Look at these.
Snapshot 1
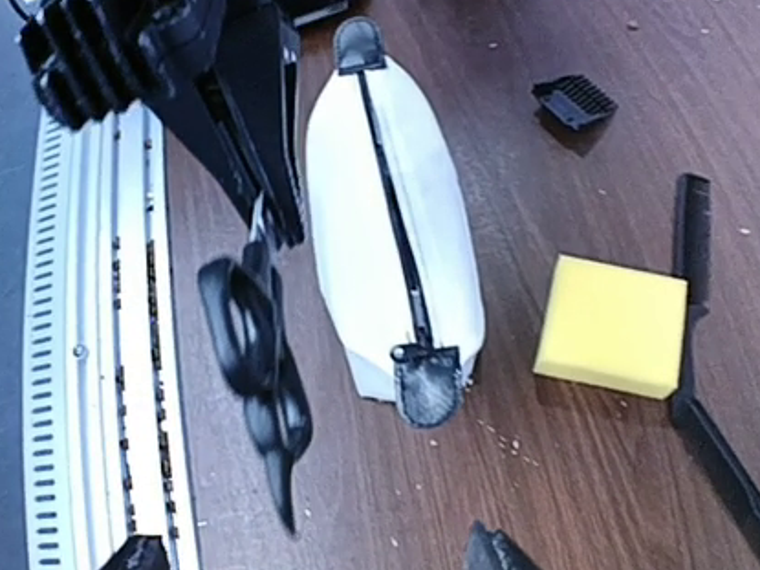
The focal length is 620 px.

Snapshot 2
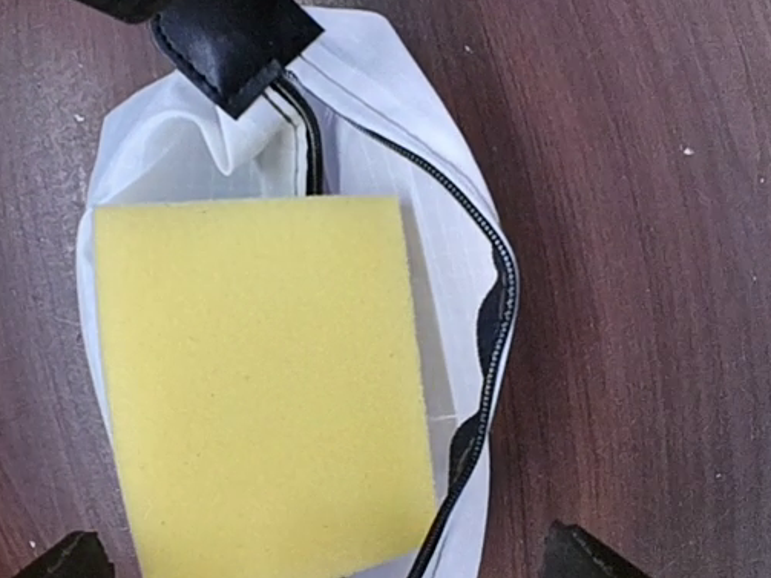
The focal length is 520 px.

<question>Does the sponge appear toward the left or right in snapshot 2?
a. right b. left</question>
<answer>b.</answer>
